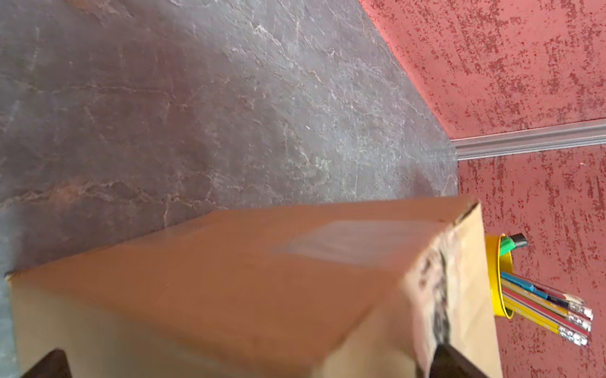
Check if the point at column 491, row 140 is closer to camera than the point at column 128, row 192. no
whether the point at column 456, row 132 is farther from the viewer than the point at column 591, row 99 yes
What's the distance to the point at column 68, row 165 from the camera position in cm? 17.2 centimetres
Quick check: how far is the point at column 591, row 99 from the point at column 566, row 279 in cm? 29.0 centimetres
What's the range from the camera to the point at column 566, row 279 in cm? 71.4 centimetres
